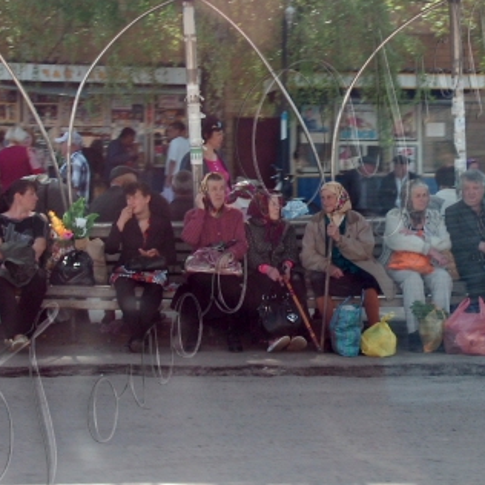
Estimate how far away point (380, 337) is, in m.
7.95
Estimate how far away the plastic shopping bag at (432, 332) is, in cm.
818.0
